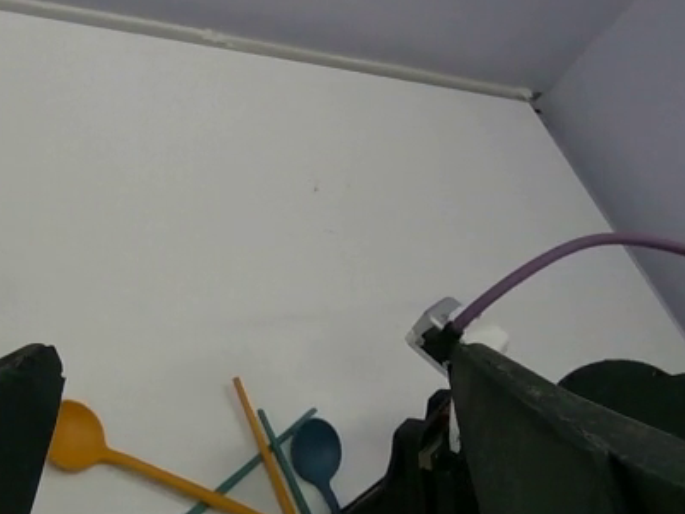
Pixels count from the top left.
Suppose the orange utensil near (79, 448) and the dark blue spoon near (315, 444) trade spots. Would the orange utensil near (79, 448) then be the one farther right in the image?
yes
If the orange utensil near (79, 448) were slid straight toward the dark blue spoon near (315, 444), would it move left or right across the image?
right
